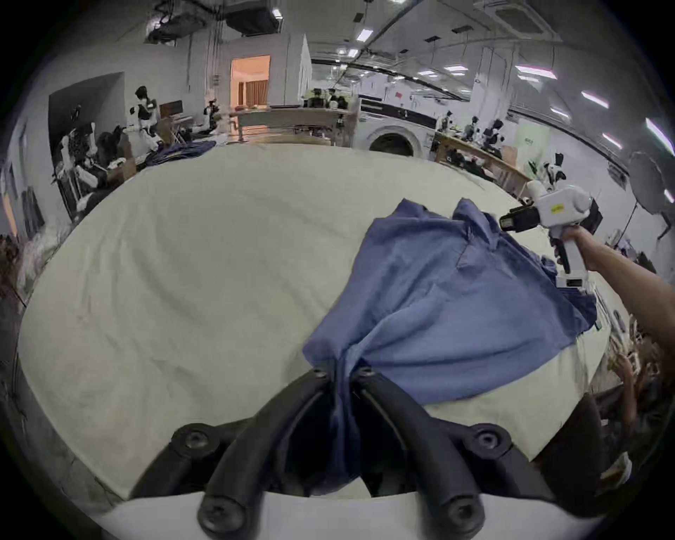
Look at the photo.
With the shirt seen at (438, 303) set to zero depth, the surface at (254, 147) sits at fifty-one centimetres.
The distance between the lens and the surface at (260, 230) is twenty-eight centimetres.
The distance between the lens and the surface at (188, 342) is fifteen centimetres.
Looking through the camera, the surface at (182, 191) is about thirty-six centimetres away.
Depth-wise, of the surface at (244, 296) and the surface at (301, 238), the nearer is the surface at (244, 296).
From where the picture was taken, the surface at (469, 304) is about twenty centimetres away.
